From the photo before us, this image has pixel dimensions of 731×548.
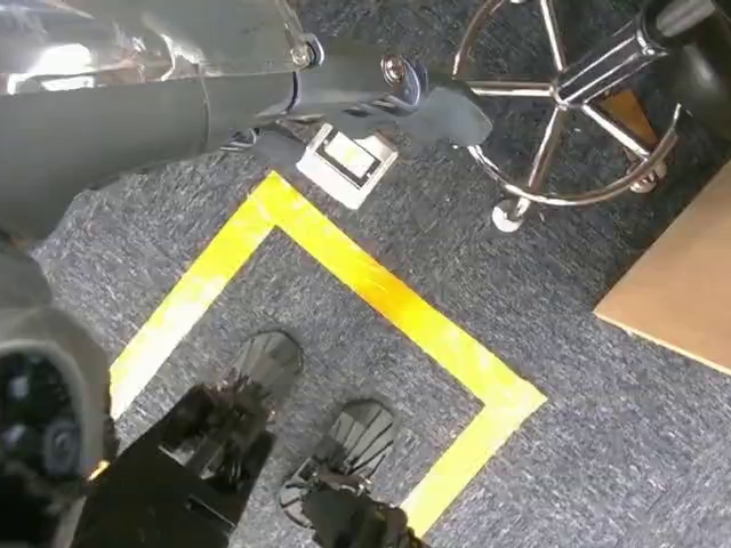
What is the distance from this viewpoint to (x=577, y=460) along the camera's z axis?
80.6 centimetres

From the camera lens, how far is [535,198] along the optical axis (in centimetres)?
68.3

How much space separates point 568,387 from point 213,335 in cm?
59.6

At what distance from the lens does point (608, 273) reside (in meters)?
0.788

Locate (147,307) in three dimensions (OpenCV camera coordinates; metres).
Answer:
(-0.365, 0.057, 0.825)

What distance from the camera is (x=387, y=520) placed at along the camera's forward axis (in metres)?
0.424

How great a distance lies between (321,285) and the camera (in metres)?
0.803

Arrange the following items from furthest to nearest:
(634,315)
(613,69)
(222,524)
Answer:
(634,315) → (613,69) → (222,524)

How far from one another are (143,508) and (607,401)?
2.406ft

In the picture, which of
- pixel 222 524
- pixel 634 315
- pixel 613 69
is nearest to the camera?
pixel 222 524

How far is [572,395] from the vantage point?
2.628 feet

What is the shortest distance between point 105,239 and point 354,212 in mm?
419

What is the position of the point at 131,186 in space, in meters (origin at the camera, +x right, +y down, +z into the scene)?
(-0.385, -0.144, 0.809)

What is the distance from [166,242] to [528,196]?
0.575 m

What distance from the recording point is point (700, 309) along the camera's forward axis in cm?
57.8

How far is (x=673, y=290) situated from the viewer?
64.6cm

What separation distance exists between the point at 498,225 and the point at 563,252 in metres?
0.117

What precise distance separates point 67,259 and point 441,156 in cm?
64.3

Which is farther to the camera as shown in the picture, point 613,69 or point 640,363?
point 640,363

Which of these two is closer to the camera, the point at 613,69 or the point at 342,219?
the point at 613,69

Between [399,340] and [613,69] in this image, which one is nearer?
[613,69]

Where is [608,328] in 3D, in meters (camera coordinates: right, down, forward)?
(0.398, 0.089, 0.793)

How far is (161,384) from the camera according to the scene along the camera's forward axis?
2.742 feet
